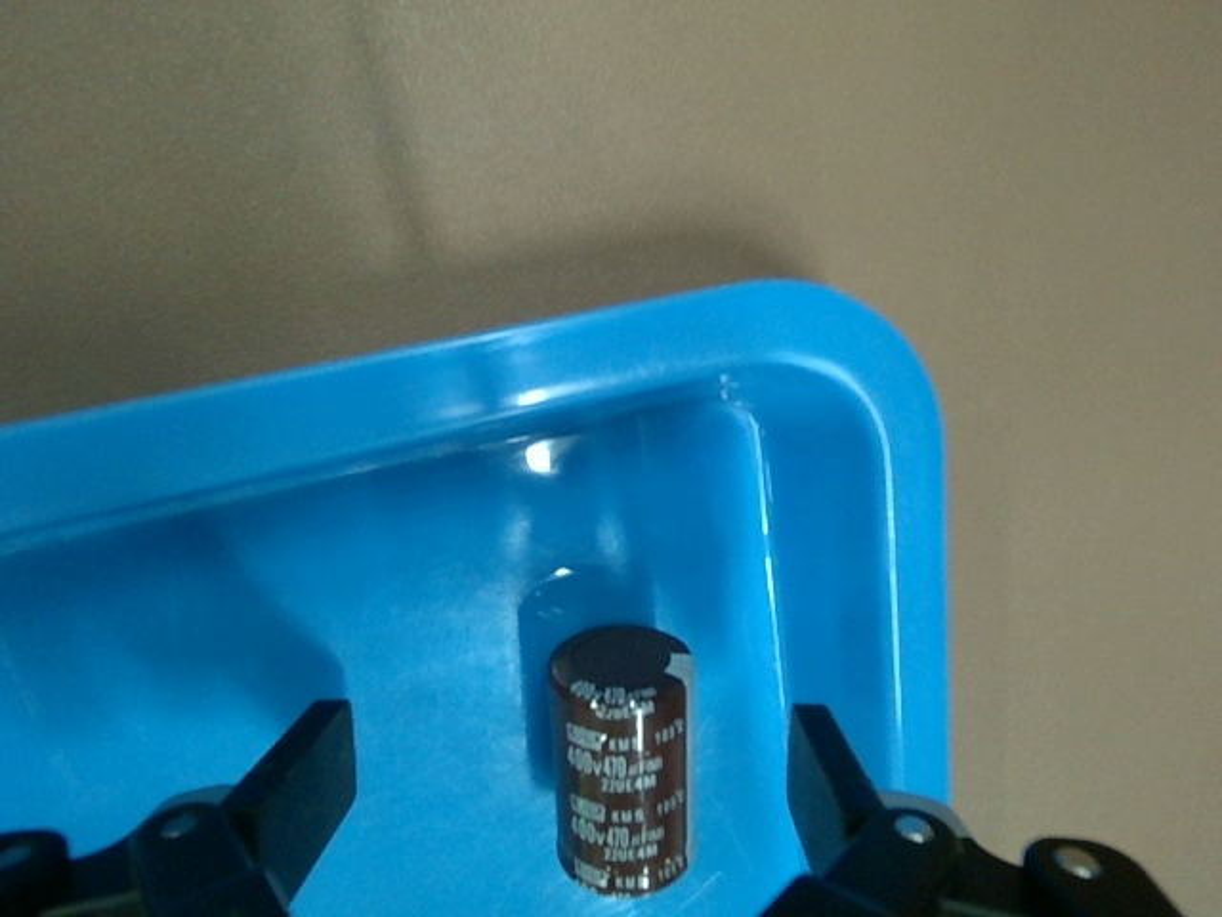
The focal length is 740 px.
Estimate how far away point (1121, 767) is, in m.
0.227
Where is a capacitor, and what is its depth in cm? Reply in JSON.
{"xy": [623, 765], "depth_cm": 13.8}
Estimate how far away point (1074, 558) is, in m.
0.198
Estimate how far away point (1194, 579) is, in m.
0.213
